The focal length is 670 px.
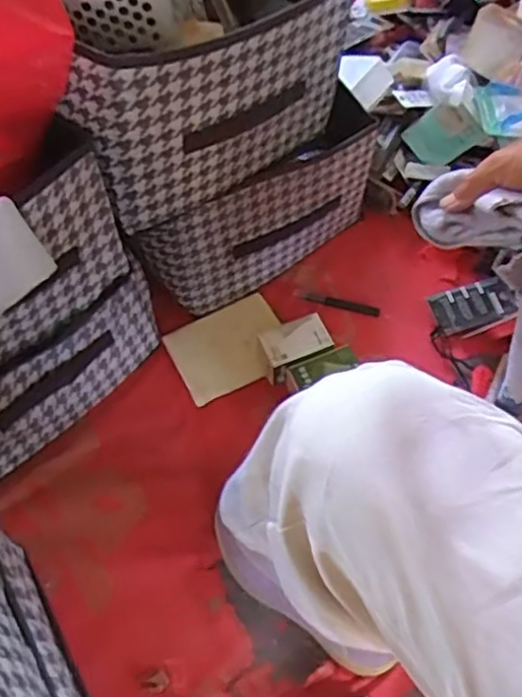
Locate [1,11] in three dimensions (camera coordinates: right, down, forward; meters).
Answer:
(-0.186, -0.242, 0.492)

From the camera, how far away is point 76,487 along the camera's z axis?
0.769 metres

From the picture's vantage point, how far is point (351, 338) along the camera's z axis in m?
0.859

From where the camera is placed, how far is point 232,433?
2.634 feet

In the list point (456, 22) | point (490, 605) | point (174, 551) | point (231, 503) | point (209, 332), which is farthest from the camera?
point (456, 22)

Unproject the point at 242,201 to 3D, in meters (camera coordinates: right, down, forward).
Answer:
(-0.020, -0.164, 0.753)

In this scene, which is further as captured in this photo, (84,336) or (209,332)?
(209,332)

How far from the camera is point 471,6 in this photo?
100.0 centimetres

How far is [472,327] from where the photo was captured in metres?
0.843

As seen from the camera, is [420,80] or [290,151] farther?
[420,80]

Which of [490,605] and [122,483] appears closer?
[490,605]

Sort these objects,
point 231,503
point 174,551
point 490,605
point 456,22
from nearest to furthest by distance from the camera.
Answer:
point 490,605
point 231,503
point 174,551
point 456,22

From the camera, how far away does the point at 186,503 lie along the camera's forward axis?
758 mm

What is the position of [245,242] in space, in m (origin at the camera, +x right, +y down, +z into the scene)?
(-0.018, -0.127, 0.805)

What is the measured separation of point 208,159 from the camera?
67.0 cm

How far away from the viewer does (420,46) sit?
0.975 metres

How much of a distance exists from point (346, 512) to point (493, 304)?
63.2cm

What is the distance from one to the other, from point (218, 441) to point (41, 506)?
0.678 feet

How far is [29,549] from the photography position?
72.9 cm

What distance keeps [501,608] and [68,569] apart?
56.2 cm

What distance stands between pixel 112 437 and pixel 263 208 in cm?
32.0

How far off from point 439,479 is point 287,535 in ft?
0.288

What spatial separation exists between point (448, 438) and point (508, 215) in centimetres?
25.9
